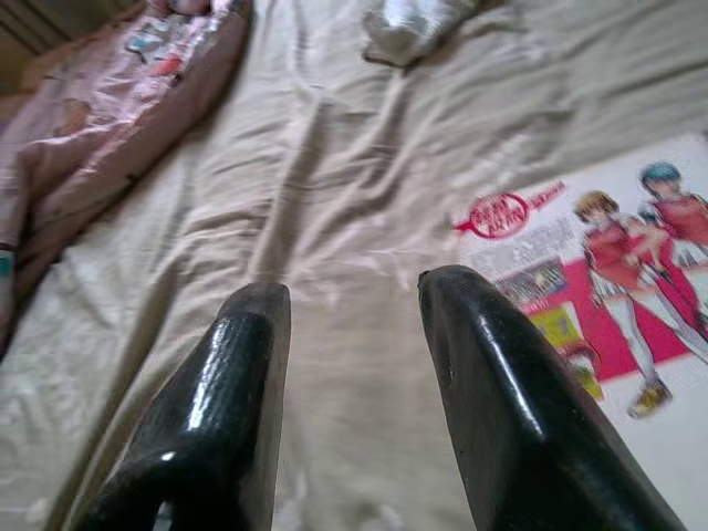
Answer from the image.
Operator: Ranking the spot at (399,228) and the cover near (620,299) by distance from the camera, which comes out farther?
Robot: spot at (399,228)
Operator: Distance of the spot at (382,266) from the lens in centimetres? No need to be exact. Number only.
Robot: 32
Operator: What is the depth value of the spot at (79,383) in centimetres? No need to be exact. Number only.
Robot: 43
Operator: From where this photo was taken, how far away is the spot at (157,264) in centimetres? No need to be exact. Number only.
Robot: 48
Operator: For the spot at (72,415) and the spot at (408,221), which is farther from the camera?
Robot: spot at (72,415)
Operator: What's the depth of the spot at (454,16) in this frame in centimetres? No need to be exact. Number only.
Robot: 43
